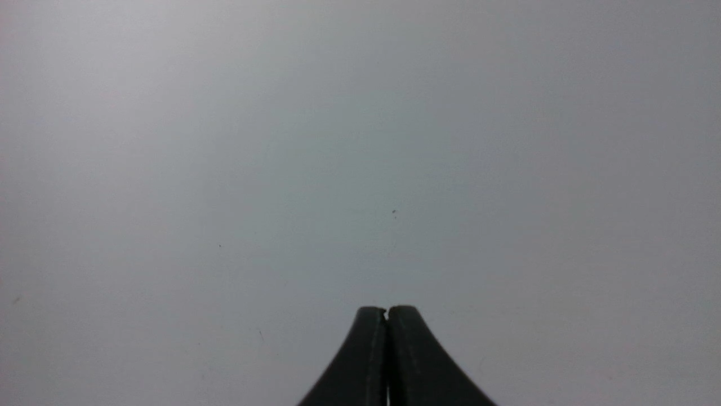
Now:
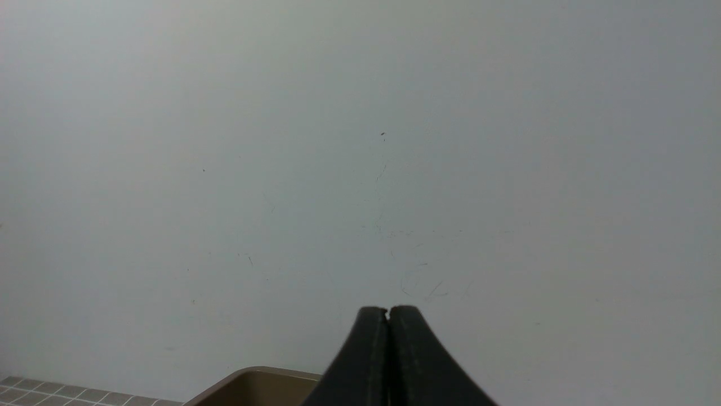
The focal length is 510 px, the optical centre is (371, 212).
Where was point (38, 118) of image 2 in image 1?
[65, 194]
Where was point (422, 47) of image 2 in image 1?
[431, 131]
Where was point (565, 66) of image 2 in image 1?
[568, 149]
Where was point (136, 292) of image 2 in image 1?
[148, 366]
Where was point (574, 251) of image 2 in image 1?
[586, 329]
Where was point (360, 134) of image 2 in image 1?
[372, 211]
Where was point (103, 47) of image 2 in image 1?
[132, 129]
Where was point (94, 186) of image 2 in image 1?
[114, 260]
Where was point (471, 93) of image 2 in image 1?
[478, 174]
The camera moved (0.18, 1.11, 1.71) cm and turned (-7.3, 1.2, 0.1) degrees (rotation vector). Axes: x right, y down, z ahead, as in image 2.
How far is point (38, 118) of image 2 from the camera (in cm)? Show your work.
Match in image 1: (65, 194)
Lens distortion: small
Corrected for the turn = (65, 194) rotated by (7.3, -1.2, -0.1) degrees = (46, 128)
Shift in y = 128 - 118 = 10 px
Pixels from centre = 128 - 212 = -84 px
Depth = (focal length · move down - pixels from centre · move ahead) / shift = (510 · 1.11 - (-84) · 1.71) / 10 = (566.1 - (-143.64)) / 10 = 709.74 / 10 = 71.0 cm
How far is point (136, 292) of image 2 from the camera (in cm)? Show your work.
Match in image 1: (148, 366)
Lens distortion: small
Corrected for the turn = (148, 366) rotated by (7.3, -1.2, -0.1) degrees = (142, 299)
Shift in y = 299 - 292 = 7 px, too small to triangulate
Depth by eye ≈ 74.8 cm
